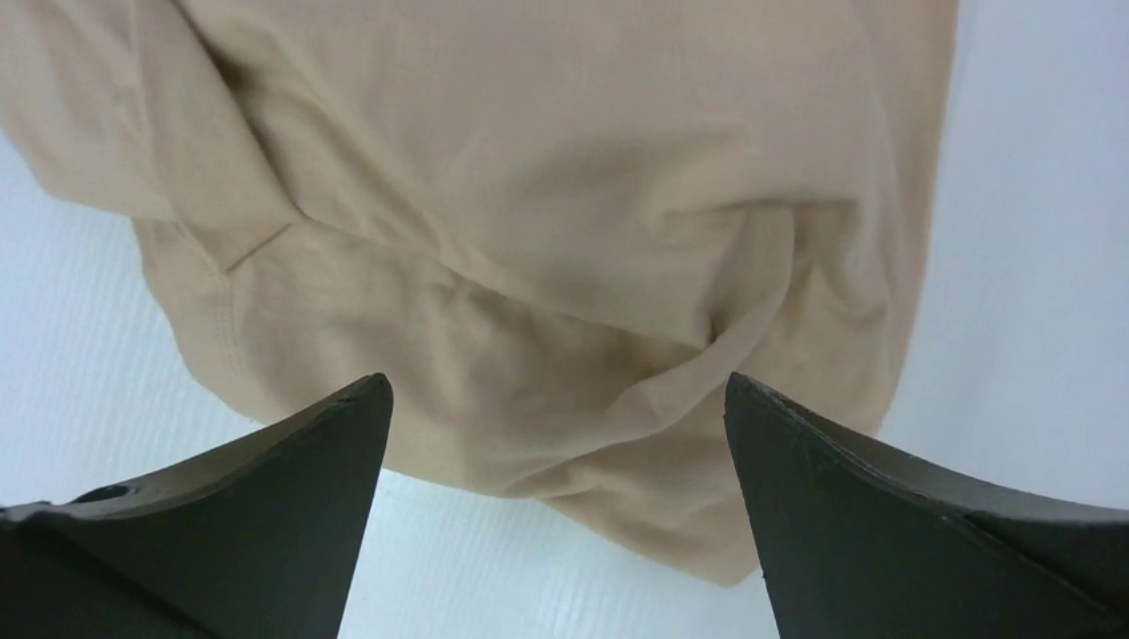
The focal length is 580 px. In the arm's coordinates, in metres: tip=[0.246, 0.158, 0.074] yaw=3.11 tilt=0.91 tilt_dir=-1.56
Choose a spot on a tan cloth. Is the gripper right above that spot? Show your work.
Tan cloth: at (554, 207)
Where the gripper would land: (568, 372)
Offset right in the image ~ -0.004 m
Offset up in the image ~ 0.058 m
Image right, in the arm's axes = (cos(yaw), sin(yaw)) = (cos(3.11), sin(3.11)) = (-1.000, 0.032)
Image up, in the arm's axes = (-sin(yaw), cos(yaw)) = (-0.032, -1.000)
Move = offset right * image right + offset up * image up = -0.004 * (-1.000, 0.032) + 0.058 * (-0.032, -1.000) = (0.002, -0.058) m
New position = tip + move = (0.246, 0.158) + (0.002, -0.058) = (0.248, 0.100) m
Distance to move = sqrt(0.002**2 + (-0.058)**2) = 0.058 m
Lined up (within 0.02 m)? 0.058 >= 0.02, so no
